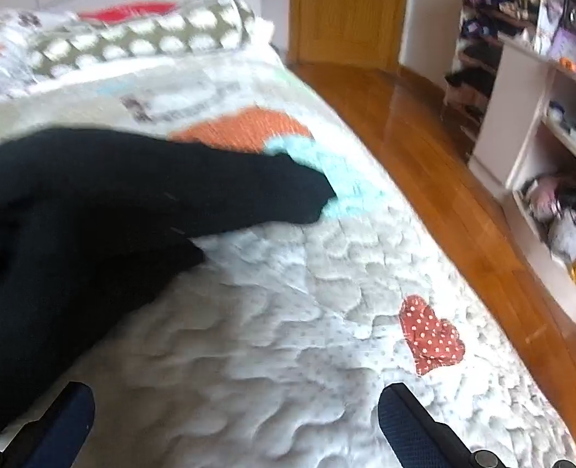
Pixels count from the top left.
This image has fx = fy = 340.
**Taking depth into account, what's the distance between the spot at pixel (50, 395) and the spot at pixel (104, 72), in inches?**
Close to 20.6 in.

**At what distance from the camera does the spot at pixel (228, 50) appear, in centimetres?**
That's 53.2 cm.

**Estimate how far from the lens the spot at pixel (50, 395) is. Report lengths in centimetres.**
It's roughly 10.3 cm from the lens.

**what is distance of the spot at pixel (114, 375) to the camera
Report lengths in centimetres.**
Approximately 11.6 cm.

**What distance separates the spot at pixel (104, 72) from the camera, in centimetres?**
That's 45.4 cm.

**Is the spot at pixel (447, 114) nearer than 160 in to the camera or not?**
yes

